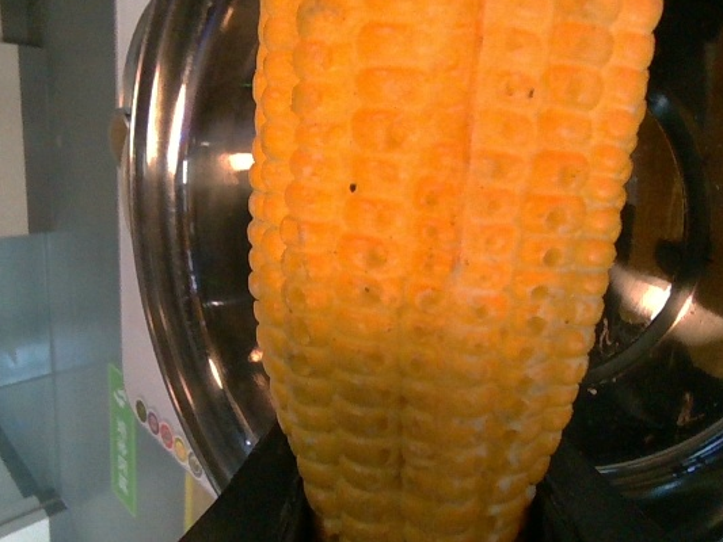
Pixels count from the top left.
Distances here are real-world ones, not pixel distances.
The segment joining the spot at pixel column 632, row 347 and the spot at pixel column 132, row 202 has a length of 19 centimeters.
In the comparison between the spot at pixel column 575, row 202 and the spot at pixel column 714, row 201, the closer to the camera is the spot at pixel column 575, row 202.
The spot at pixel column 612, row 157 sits 6 centimeters from the camera.
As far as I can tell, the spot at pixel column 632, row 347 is 19 centimeters from the camera.
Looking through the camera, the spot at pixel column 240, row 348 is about 21 centimeters away.
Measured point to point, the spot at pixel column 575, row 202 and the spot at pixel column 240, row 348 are 17 centimeters apart.
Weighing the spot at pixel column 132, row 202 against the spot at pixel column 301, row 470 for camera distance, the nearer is the spot at pixel column 301, row 470.
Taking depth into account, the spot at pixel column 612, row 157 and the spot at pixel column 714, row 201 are 13 centimeters apart.
